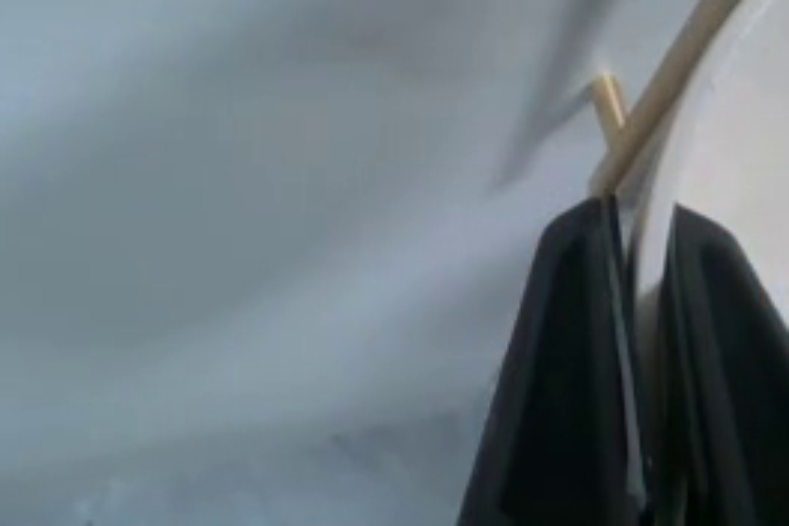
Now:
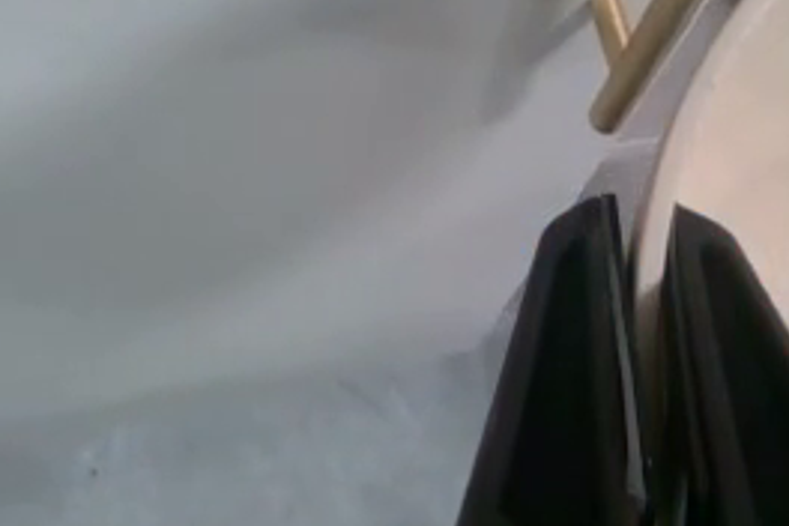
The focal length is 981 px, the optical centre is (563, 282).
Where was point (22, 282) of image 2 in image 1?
[56, 332]
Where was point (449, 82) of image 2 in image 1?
[463, 154]
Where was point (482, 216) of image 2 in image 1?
[484, 278]
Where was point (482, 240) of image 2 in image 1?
[482, 301]
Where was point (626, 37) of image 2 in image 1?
[623, 118]
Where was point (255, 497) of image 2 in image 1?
out of view
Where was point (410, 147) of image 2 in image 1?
[423, 213]
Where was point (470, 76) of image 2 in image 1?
[482, 149]
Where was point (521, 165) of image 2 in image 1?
[523, 231]
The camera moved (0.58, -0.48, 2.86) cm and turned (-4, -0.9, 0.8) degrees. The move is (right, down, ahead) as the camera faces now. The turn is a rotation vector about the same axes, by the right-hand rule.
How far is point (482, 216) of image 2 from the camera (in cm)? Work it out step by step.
Match in image 1: (484, 278)
Lens distortion: small
With the camera's turn undone = (484, 278) rotated by (4, 0.9, -0.8) degrees = (499, 210)
Disparity in x = 499 − 482 = 17 px
Pixels from centre = 499 − 563 = -64 px
Depth = (focal length × move right − pixels from centre × move ahead) ÷ disparity = (981 × 0.58 − (-64) × 2.86) ÷ 17 = (568.98 − (-183.04)) ÷ 17 = 752.02 ÷ 17 = 44.2 cm
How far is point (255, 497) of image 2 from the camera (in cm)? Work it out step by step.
Match in image 1: out of view, so can't triangulate
Estimated depth ≈ 75.0 cm
